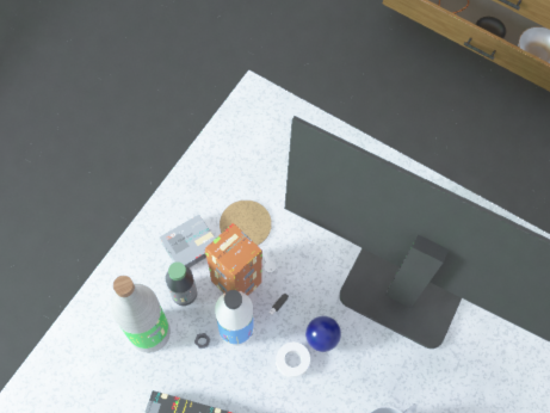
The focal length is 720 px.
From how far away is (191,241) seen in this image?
1417mm

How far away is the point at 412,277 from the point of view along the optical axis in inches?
49.50

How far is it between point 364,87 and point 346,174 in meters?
1.333

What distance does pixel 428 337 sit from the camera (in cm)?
136.8

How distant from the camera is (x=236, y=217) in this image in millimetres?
1465

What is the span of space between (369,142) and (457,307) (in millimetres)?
398

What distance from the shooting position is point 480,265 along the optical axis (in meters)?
1.147

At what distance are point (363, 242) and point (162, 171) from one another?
1083 millimetres

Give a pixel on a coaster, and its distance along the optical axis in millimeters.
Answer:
(247, 220), 1463 millimeters

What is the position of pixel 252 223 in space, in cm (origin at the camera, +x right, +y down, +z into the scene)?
(-4.5, 3.5, 146.0)

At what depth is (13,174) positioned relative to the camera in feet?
7.325

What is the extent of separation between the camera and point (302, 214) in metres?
1.335

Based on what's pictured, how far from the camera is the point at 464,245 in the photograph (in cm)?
111.5

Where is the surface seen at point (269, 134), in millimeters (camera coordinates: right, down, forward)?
(-12, -154, 1547)

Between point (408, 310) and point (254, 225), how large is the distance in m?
0.349
